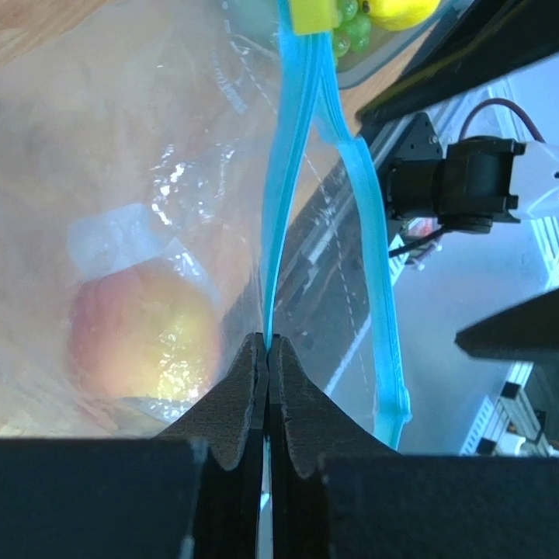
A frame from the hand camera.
For the red fruit, the width is eleven centimetres.
Relative to the camera, the red fruit sits at a depth of thirty-seven centimetres.
